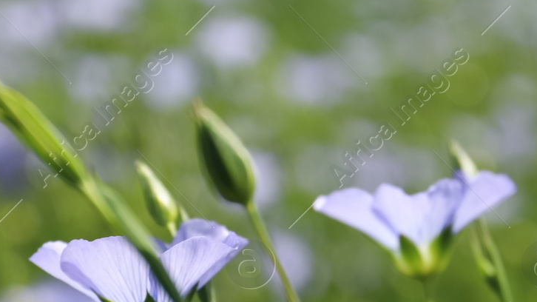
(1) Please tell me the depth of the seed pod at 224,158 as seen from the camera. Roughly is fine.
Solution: I'd say 4 inches.
